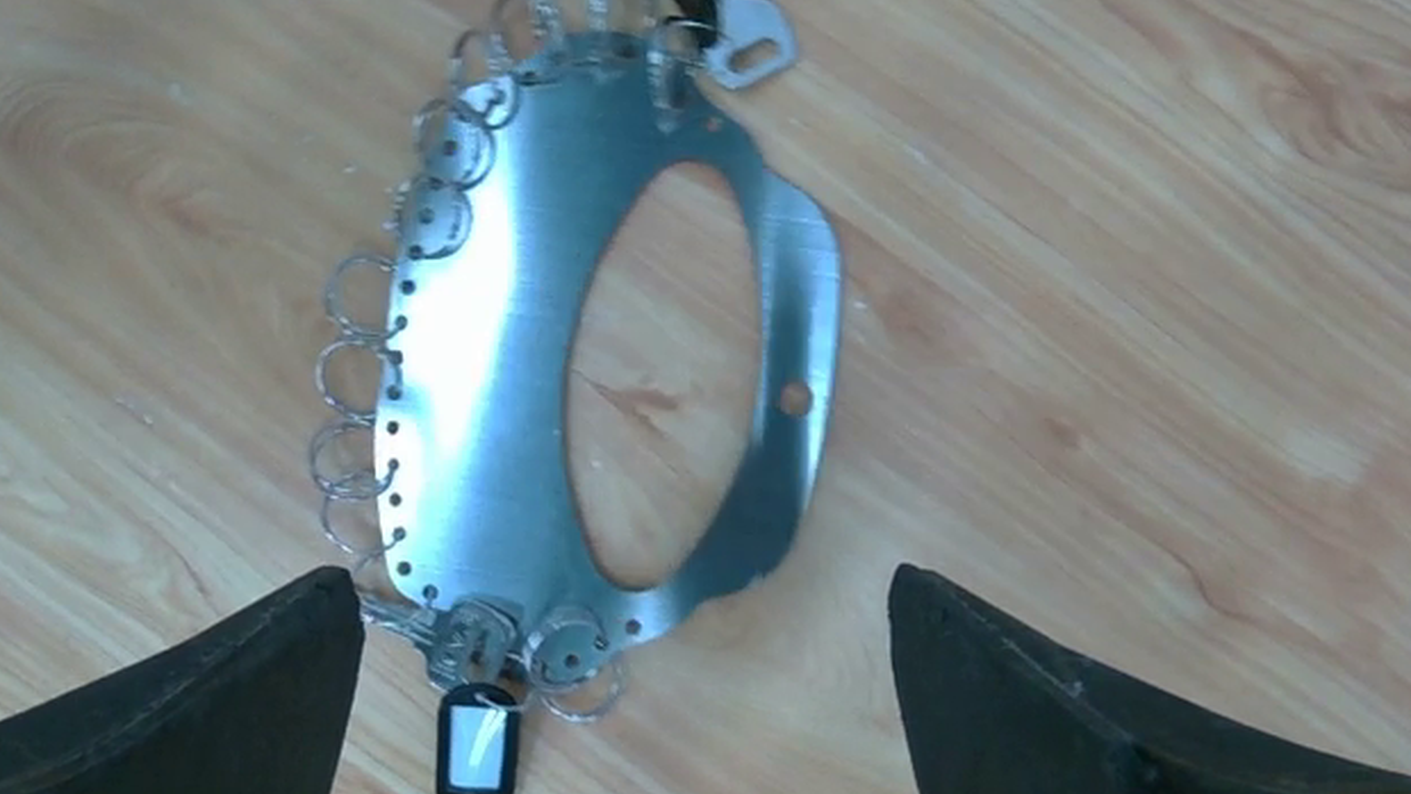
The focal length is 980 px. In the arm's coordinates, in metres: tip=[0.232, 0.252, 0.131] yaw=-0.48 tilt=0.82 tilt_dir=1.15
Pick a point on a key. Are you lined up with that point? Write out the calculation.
Key: at (752, 51)
Going straight down, the gripper lands at: (635, 510)
Gap right in the image ≈ 0.031 m
Gap up in the image ≈ 0.120 m
Image right, in the arm's axes = (cos(yaw), sin(yaw)) = (cos(-0.48), sin(-0.48)) = (0.887, -0.462)
Image up, in the arm's axes = (-sin(yaw), cos(yaw)) = (0.462, 0.887)
Move = gap right × image right + gap up × image up = 0.031 × (0.887, -0.462) + 0.120 × (0.462, 0.887) = (0.083, 0.092) m
Goal = tip + move = (0.232, 0.252) + (0.083, 0.092) = (0.315, 0.344) m
Length of the move = √(0.083² + 0.092²) = 0.124 m
Lined up (within 0.02 m)? 0.124 ≥ 0.02, so no
